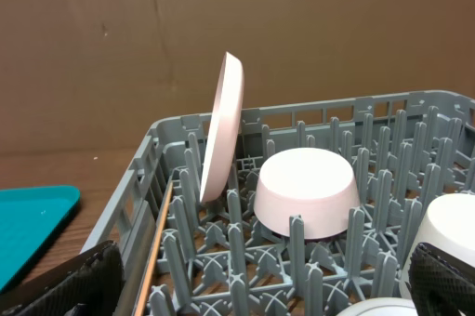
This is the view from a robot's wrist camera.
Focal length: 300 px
the thin wooden stick offset from the fingertips along pointing direction: 15.4 centimetres
lateral and vertical end effector move to the thin wooden stick: left 11.7 centimetres / down 16.5 centimetres
